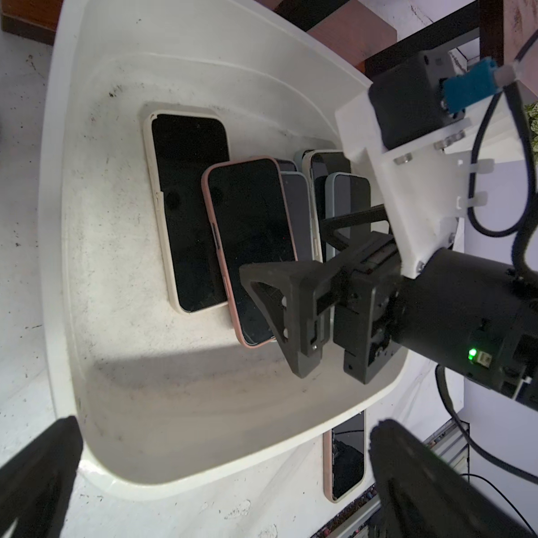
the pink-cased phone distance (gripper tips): 198mm
